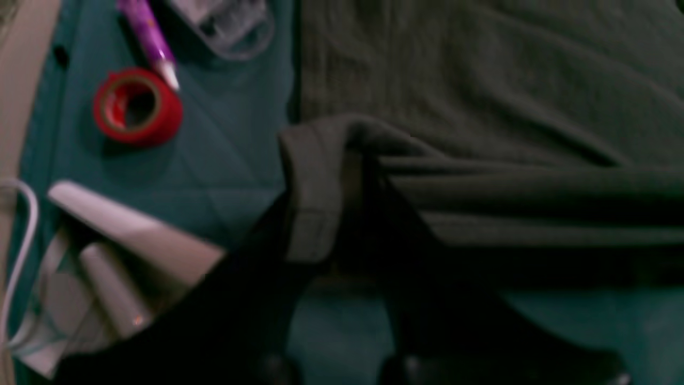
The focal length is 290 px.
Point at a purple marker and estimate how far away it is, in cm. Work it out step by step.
Pixel: (149, 40)
Endpoints: (141, 49), (163, 36)
Apparent span = √((163 - 141)² + (49 - 36)²) = 26 px
True span ≈ 1.7 cm
Distance = focal length · true span / apparent span = 290 · 1.7 / 26 = 19.0 cm
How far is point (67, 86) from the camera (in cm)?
19.9
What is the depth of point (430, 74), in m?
0.19
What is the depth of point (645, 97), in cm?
18.7
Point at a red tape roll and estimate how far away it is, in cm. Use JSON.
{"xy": [137, 106], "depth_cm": 19.4}
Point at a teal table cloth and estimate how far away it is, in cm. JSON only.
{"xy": [234, 161], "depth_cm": 18.7}
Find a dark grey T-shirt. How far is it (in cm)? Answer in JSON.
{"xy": [481, 106], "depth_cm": 18.9}
